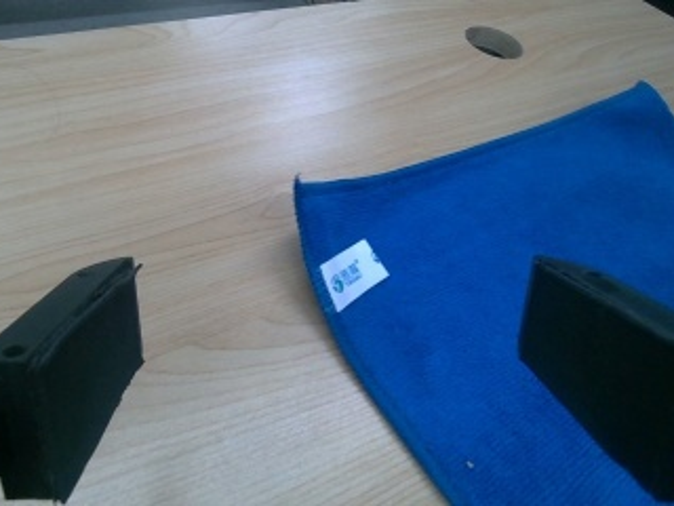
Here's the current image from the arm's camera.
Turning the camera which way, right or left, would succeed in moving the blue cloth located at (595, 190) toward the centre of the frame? right
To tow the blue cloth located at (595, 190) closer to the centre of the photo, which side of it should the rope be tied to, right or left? left
